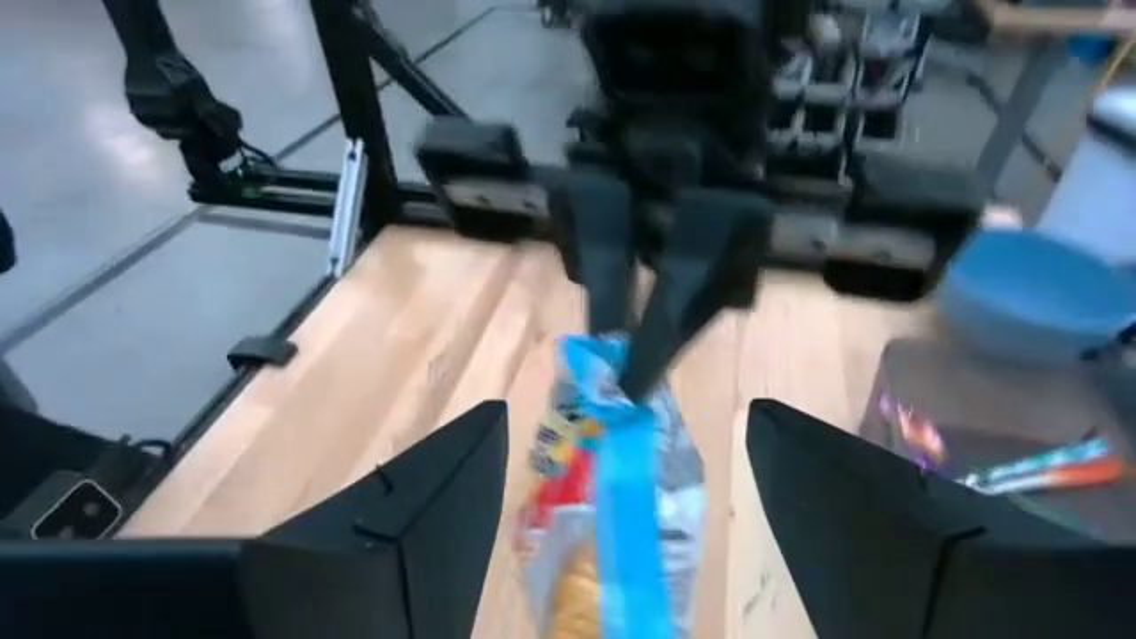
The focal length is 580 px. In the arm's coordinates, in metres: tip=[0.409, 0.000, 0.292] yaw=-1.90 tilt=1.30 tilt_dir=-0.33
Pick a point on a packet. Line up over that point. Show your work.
Packet: at (609, 535)
Spot straight below the gripper: (614, 563)
Gap right in the image ≈ -0.002 m
Gap up in the image ≈ 0.006 m
Image right, in the arm's axes = (cos(yaw), sin(yaw)) = (cos(-1.90), sin(-1.90)) = (-0.323, -0.946)
Image up, in the arm's axes = (-sin(yaw), cos(yaw)) = (0.946, -0.323)
Move = gap right × image right + gap up × image up = -0.002 × (-0.323, -0.946) + 0.006 × (0.946, -0.323) = (0.006, 0.000) m
Target = tip + move = (0.409, 0.000) + (0.006, 0.000) = (0.415, 0.000) m
Distance to move = √(0.006² + 0.000²) = 0.006 m
Lined up before moving (within 0.02 m)? 0.006 < 0.02, so yes
